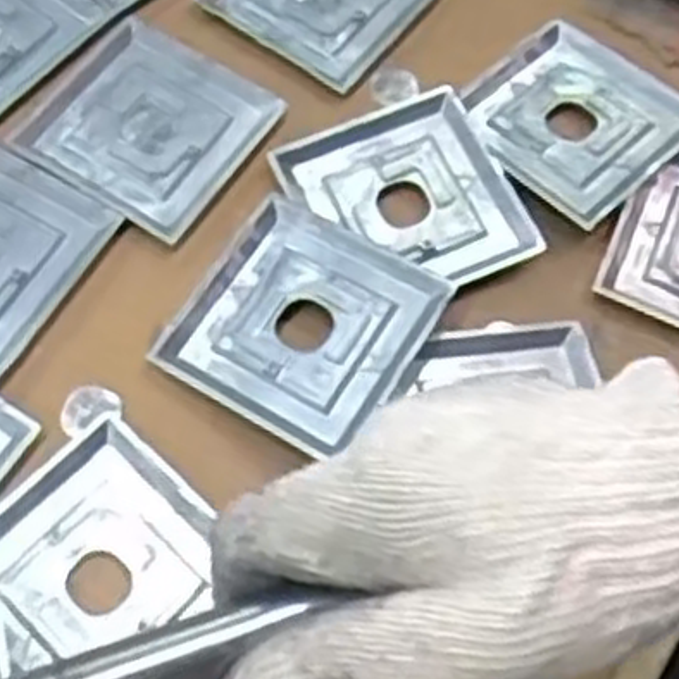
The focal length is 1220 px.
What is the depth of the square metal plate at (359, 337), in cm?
48.7
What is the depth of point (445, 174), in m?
0.520
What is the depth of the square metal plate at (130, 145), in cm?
54.4
